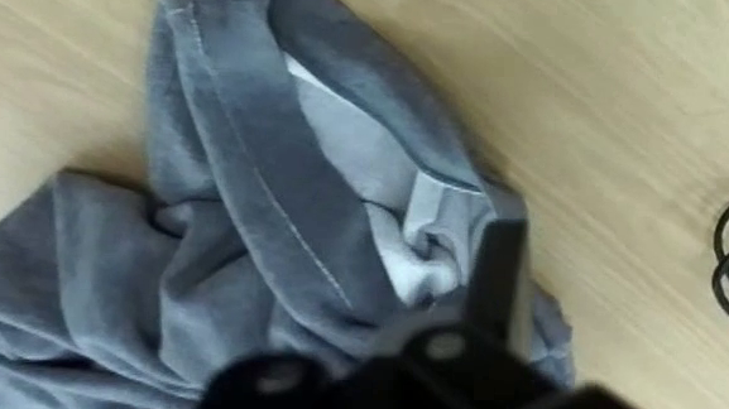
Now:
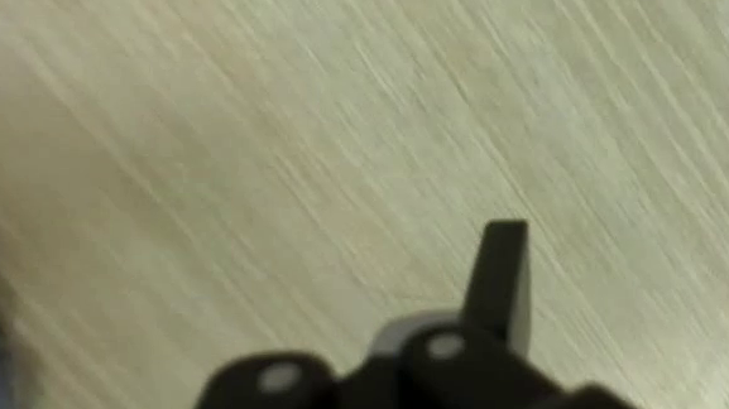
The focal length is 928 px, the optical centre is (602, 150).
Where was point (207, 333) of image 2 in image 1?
[611, 160]
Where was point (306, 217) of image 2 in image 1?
[650, 82]
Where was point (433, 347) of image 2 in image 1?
on the gripper
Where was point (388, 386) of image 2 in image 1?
on the gripper
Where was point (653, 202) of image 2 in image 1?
out of view
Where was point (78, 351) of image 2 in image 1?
[542, 182]
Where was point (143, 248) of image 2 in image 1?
[568, 118]
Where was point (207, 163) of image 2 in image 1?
[595, 65]
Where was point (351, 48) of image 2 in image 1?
out of view
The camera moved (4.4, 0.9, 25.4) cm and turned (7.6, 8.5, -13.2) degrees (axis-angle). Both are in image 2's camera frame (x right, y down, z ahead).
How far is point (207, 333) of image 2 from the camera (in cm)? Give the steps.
Match in image 1: (611, 160)
Lens distortion: small
Corrected for the turn = (611, 160) rotated by (-7.6, -8.5, 13.2) degrees = (456, 270)
Parallax in x = 456 − 207 = 249 px
Pixels from centre = 456 − 602 = -146 px
Depth = (focal length × move right − pixels from centre × move ahead) / parallax = (928 × 4.4 − (-146) × 25.4) / 249 = (4083.2 − (-3708.4)) / 249 = 7791.6 / 249 = 31.3 cm
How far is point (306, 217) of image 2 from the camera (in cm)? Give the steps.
Match in image 1: (650, 82)
Lens distortion: small
Corrected for the turn = (650, 82) rotated by (-7.6, -8.5, 13.2) degrees = (513, 201)
Parallax in x = 513 − 306 = 207 px
Pixels from centre = 513 − 602 = -89 px
Depth = (focal length × move right − pixels from centre × move ahead) / parallax = (928 × 4.4 − (-89) × 25.4) / 207 = (4083.2 − (-2260.6)) / 207 = 6343.8 / 207 = 30.6 cm
